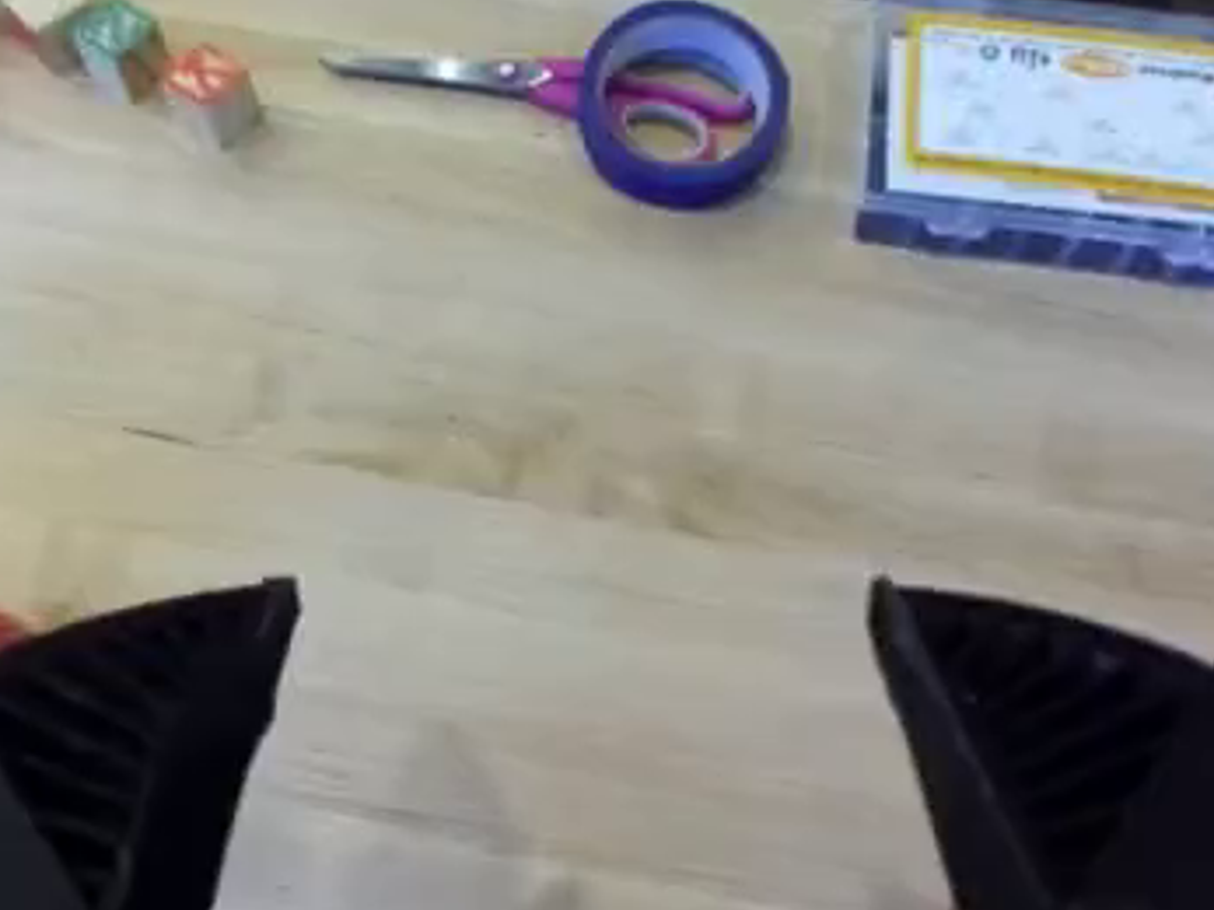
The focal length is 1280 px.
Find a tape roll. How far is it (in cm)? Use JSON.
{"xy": [676, 33], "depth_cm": 60.5}
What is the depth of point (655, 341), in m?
0.562
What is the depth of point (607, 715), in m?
0.487
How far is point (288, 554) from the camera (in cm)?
51.6
